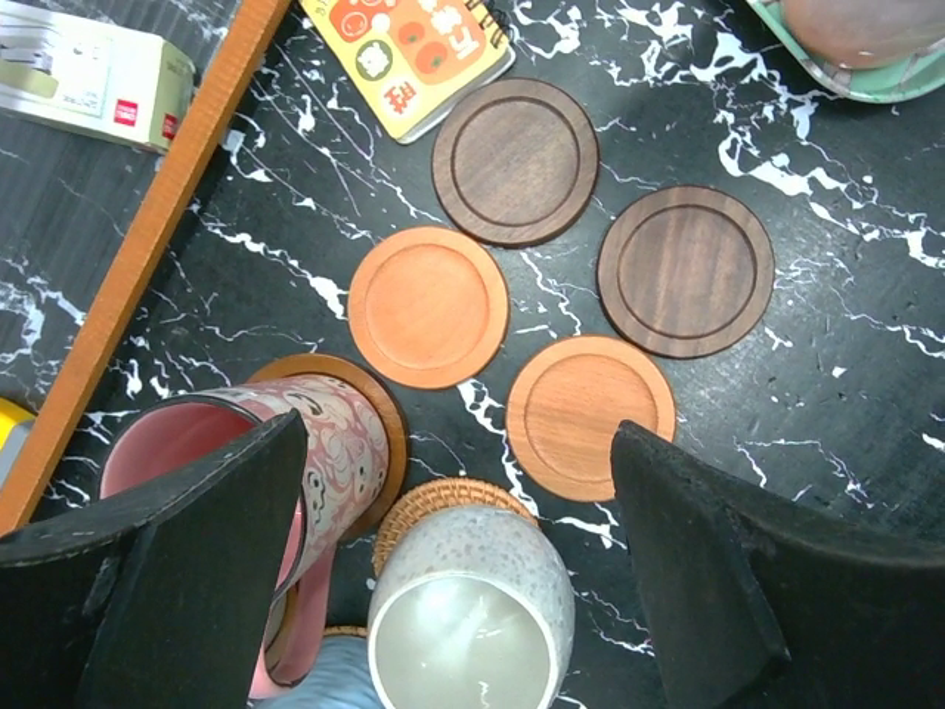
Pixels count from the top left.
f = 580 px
fingertips to the dark coaster seen at x=517, y=146: 20.9 centimetres
gripper approach offset of the green tray seen at x=907, y=80: 20.4 centimetres
measured fingertip distance to the off-white cup seen at x=470, y=624: 14.2 centimetres
the green tray seen at x=907, y=80 left/right from fingers: right: 21.8 centimetres
